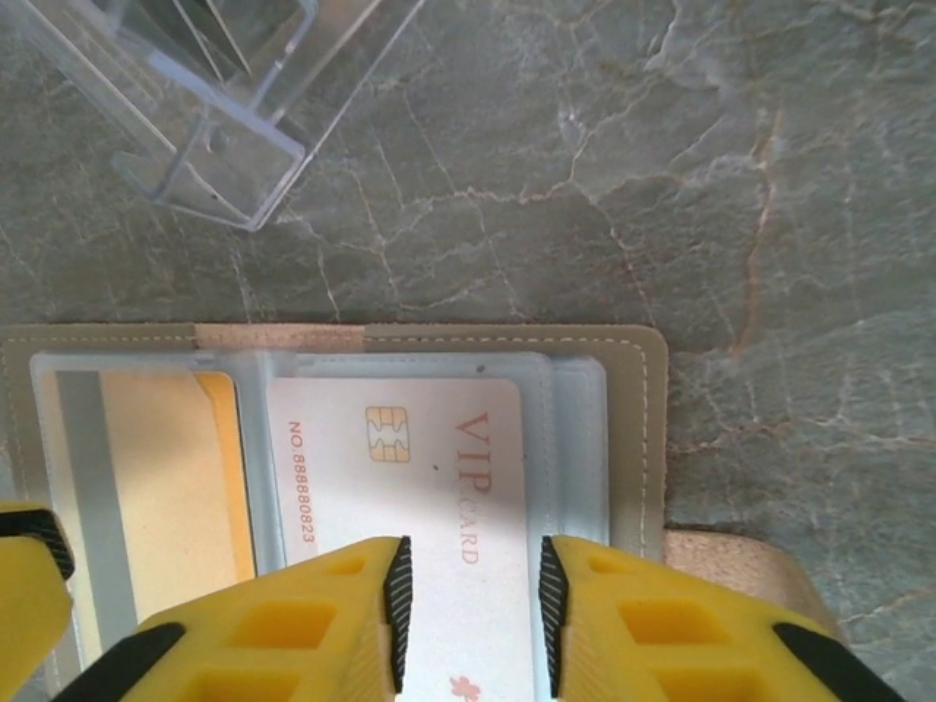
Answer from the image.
[request] The white card near (417, 459): nearer than 5 centimeters to the end effector's fingertips? Answer yes or no.
[reply] yes
